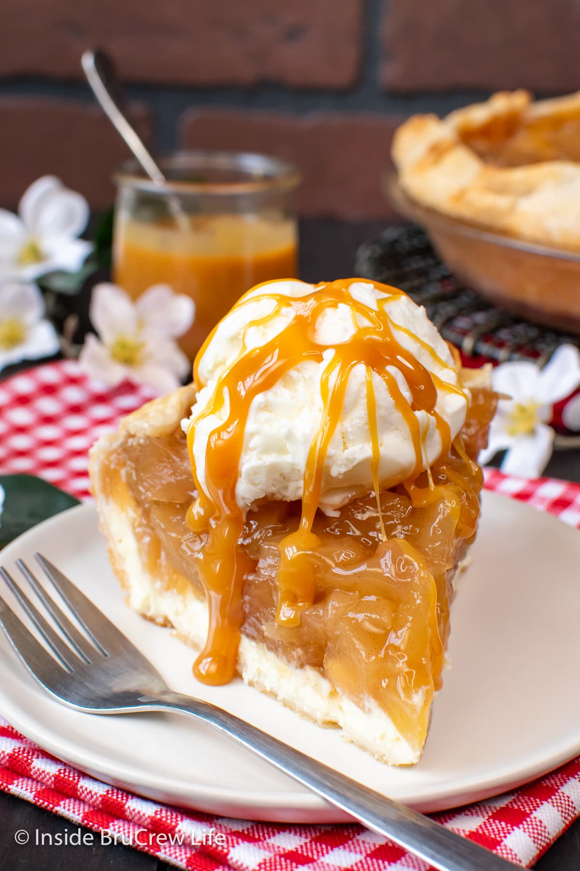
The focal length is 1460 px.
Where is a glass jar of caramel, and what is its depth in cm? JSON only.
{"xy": [205, 230], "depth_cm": 58.5}
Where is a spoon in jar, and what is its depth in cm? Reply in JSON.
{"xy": [123, 126], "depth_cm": 61.9}
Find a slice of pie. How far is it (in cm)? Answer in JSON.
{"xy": [306, 506], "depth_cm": 37.8}
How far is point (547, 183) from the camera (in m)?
0.592
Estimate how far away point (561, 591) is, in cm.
42.4
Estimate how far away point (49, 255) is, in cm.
64.1
